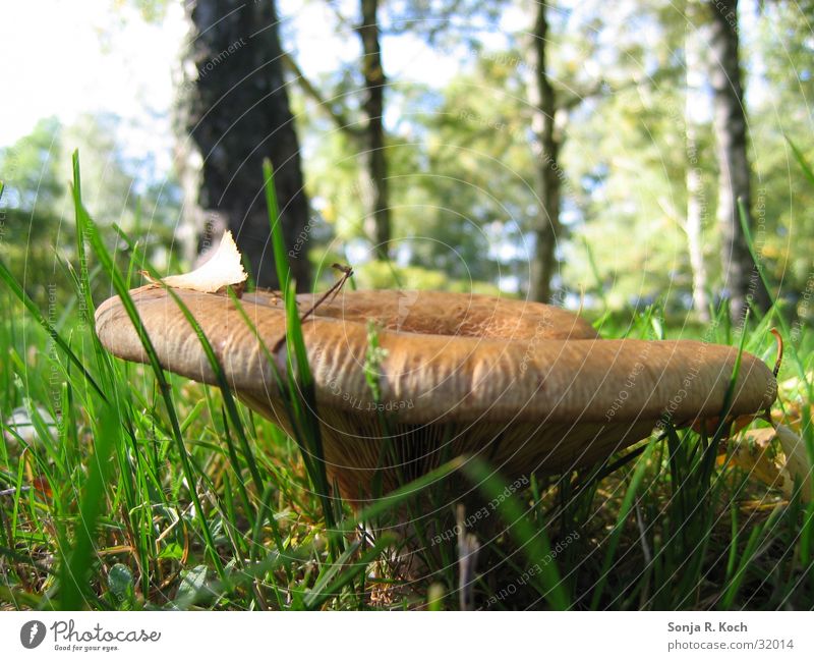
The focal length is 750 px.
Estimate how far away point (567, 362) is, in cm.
12.9
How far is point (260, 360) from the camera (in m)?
0.129
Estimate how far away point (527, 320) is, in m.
0.192
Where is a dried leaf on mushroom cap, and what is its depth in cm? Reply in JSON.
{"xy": [213, 271], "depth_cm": 15.8}
